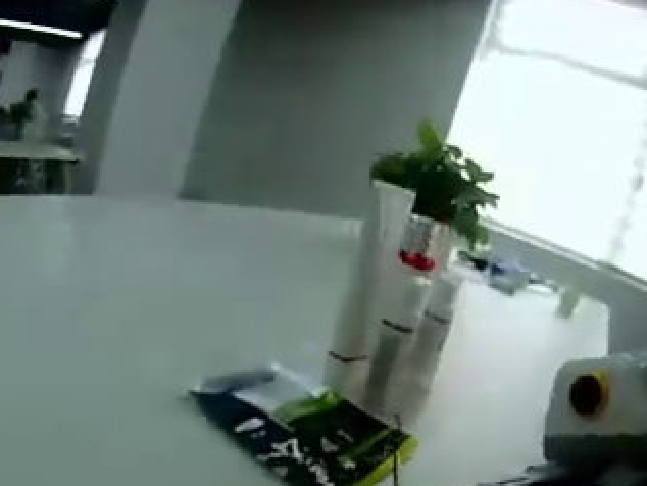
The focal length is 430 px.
1. Which is farther away in this picture, pixel 478,150 or the table seen at 23,389?
Pixel 478,150
2. Which one is closer up, the plant seen at 435,180 or pixel 150,195?
The plant seen at 435,180
3. Range to pixel 554,182?
2.19 m
4. What's the distance from my viewpoint to pixel 521,346?
0.66 m
5. Depth to pixel 260,184, please.
3.33 m
6. Let me know the depth of pixel 56,409.
0.24 m
7. What distance separates pixel 609,254 from the camera?
2.00 m
